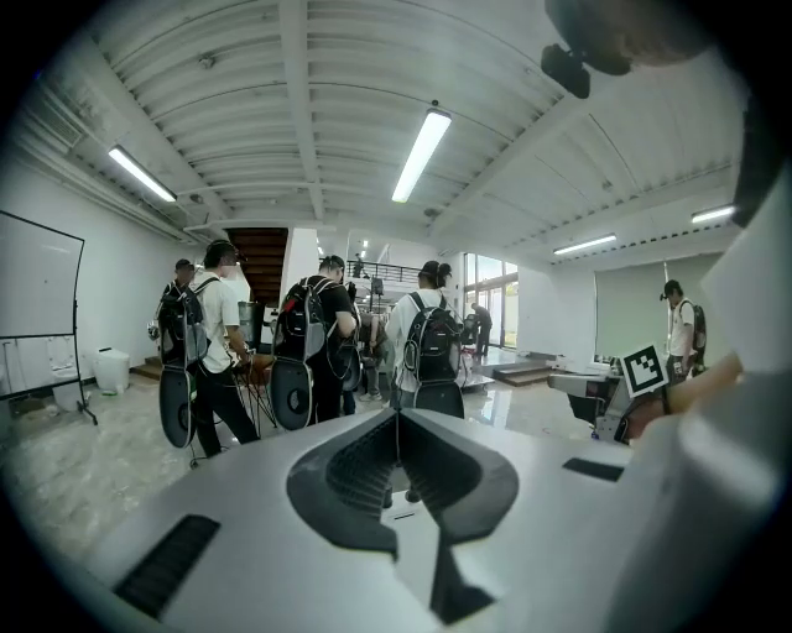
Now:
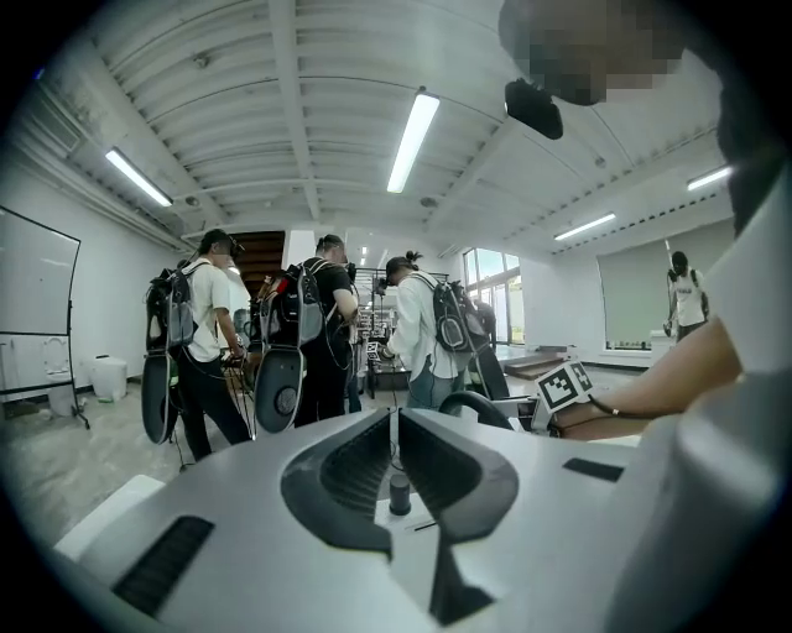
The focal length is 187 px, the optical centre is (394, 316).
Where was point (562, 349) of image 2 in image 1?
[551, 357]
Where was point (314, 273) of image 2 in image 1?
[319, 293]
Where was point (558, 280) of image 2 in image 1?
[555, 290]
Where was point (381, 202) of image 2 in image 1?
[385, 206]
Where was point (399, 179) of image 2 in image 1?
[404, 190]
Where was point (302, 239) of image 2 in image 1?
[305, 236]
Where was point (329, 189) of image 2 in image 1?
[334, 192]
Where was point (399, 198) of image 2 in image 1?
[403, 205]
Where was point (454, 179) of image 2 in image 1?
[459, 191]
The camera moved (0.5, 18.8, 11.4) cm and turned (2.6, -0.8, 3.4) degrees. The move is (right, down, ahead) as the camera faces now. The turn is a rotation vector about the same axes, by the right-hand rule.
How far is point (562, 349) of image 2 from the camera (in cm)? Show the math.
In image 1: (551, 357)
Lens distortion: too large to triangulate
Estimated depth ~ 390.5 cm
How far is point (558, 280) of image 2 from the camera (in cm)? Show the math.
In image 1: (555, 290)
Lens distortion: too large to triangulate
Estimated depth ~ 398.6 cm
